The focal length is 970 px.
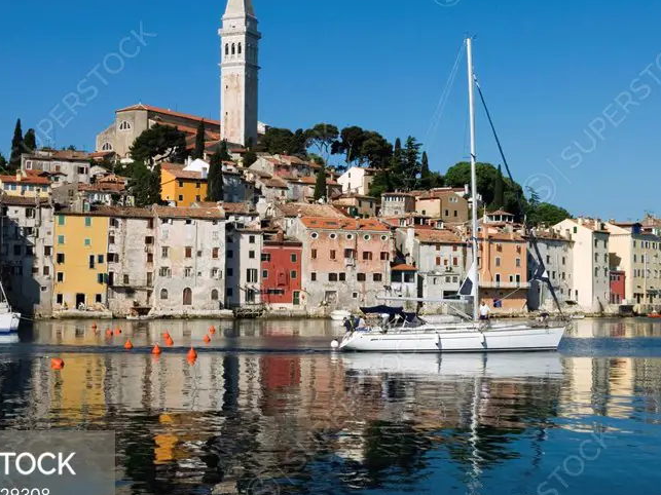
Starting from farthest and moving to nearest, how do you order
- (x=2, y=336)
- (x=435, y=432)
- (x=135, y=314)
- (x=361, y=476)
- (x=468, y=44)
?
(x=135, y=314) → (x=2, y=336) → (x=468, y=44) → (x=435, y=432) → (x=361, y=476)

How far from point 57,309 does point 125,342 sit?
28758 millimetres

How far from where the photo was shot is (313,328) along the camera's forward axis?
69.0 metres

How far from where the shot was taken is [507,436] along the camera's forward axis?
68.4 feet

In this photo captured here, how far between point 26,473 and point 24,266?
203ft

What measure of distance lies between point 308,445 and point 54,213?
62004 millimetres

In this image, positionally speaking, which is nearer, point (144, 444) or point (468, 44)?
point (144, 444)

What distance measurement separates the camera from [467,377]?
111 feet

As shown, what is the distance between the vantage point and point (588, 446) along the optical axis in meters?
19.9

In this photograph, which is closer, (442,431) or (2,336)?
(442,431)

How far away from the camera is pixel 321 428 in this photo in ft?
70.8

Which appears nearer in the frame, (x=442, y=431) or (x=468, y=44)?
(x=442, y=431)

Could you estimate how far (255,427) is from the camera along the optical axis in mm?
21493

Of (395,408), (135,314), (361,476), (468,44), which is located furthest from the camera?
(135,314)

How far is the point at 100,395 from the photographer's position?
27163 millimetres

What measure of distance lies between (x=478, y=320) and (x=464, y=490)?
92.0 ft

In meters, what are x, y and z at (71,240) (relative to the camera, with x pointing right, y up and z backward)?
(-20.65, 0.53, -77.31)

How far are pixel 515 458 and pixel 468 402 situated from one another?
842 cm

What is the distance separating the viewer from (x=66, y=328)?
210ft

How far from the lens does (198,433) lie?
2072 centimetres

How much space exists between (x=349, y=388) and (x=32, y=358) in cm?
1568

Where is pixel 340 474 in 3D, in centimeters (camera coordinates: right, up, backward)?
(18, -391, -1663)

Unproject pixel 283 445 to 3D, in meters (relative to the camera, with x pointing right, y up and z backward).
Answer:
(-0.95, -3.97, -19.41)
